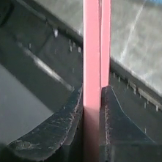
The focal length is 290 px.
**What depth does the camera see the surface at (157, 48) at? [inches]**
16.4 inches.

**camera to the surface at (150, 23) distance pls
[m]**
0.422 meters.

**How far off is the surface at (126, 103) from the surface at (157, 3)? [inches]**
6.2 inches.

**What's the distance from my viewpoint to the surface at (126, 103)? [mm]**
437 millimeters.

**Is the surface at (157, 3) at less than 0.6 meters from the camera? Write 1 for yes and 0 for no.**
1

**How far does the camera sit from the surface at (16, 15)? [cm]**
55.4 centimeters.

